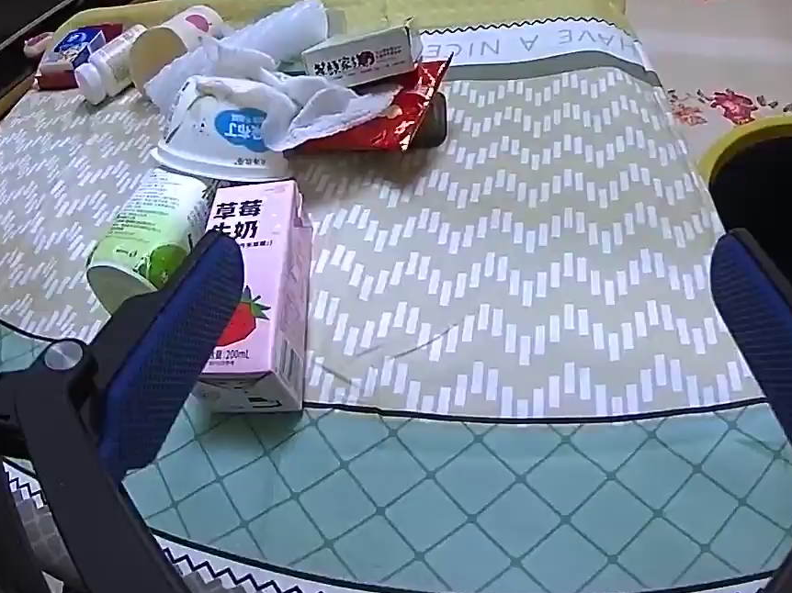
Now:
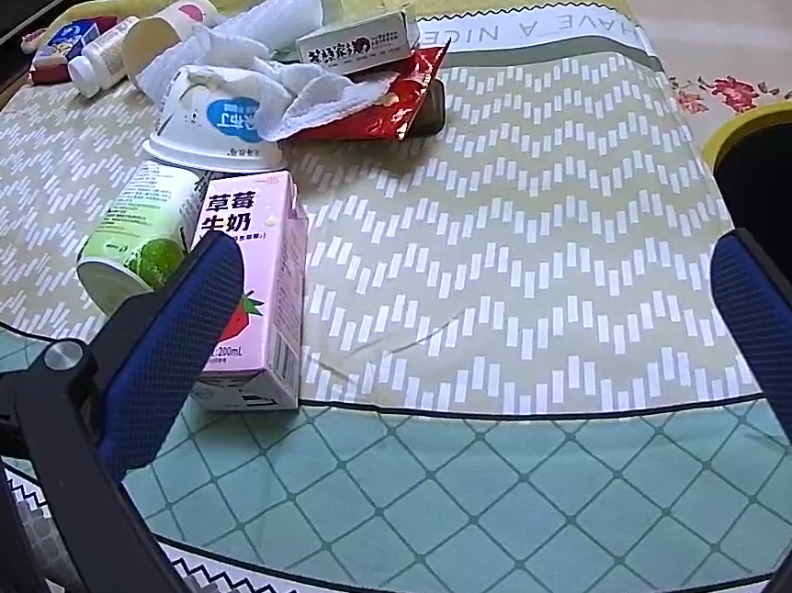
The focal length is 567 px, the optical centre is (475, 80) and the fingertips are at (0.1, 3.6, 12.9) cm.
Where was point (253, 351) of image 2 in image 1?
[260, 354]
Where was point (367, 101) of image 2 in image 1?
[371, 113]
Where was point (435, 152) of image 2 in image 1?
[437, 164]
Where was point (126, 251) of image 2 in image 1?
[135, 256]
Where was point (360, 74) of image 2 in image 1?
[364, 87]
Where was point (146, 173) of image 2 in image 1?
[154, 181]
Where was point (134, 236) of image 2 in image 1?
[143, 241]
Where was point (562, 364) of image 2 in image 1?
[558, 370]
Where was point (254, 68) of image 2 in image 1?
[260, 79]
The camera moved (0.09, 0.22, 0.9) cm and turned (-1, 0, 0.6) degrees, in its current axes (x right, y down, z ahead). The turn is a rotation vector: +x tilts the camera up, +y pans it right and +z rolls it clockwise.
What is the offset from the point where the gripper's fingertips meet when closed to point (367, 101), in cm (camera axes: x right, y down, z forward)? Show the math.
Match in image 1: (371, 113)
Lens distortion: small
With the camera's turn undone = (371, 113) rotated by (1, 0, -0.6) degrees = (371, 104)
Shift in x = 371 - 367 = 4 px, too small to triangulate
Estimated depth ≈ 33.0 cm
Right of the camera = (x - centre x) × depth / focal length = (367 - 475) × 33.0 / 567 = -6.3 cm
Down from the camera = (y - centre y) × depth / focal length = (101 - 80) × 33.0 / 567 = 1.2 cm
Offset = (right, down, depth) - fingertips = (-6.3, 1.2, 33.0) - (0.1, 3.6, 12.9) = (-6.4, -2.4, 20.1) cm
Would the fingertips close on that exact spot? no
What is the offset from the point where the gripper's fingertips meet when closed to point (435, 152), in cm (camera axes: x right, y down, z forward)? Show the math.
Match in image 1: (437, 164)
Lens distortion: small
With the camera's turn undone = (437, 164) rotated by (1, 0, -0.6) degrees = (438, 154)
Shift in x = 438 - 435 = 3 px, too small to triangulate
Estimated depth ≈ 34.9 cm
Right of the camera = (x - centre x) × depth / focal length = (435 - 475) × 34.9 / 567 = -2.5 cm
Down from the camera = (y - centre y) × depth / focal length = (152 - 80) × 34.9 / 567 = 4.4 cm
Offset = (right, down, depth) - fingertips = (-2.5, 4.4, 34.9) - (0.1, 3.6, 12.9) = (-2.6, 0.8, 22.0) cm
Would the fingertips close on that exact spot? no
